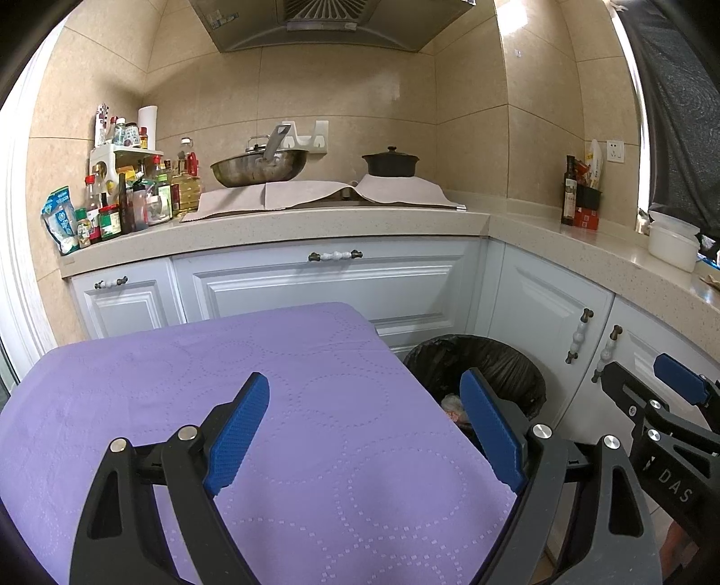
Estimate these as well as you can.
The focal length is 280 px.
The camera sees the spot at pixel x=596, y=339 at a depth of 37.3 centimetres.
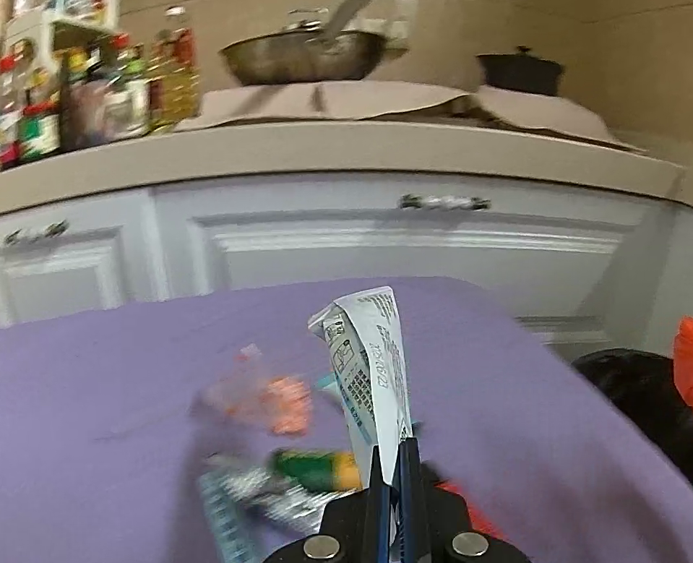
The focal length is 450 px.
The camera sees the spot at pixel x=46, y=365 at a depth of 34.0 centimetres.
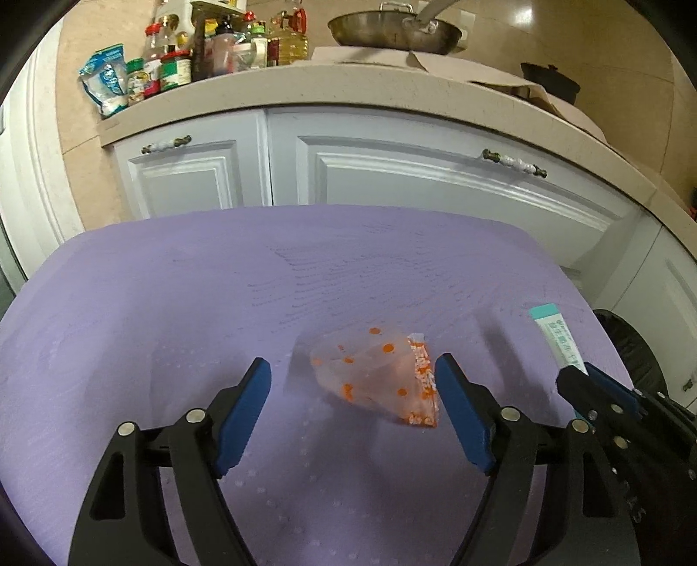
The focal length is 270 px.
The camera sees the spot at pixel x=543, y=234 at a depth of 40.8 centimetres.
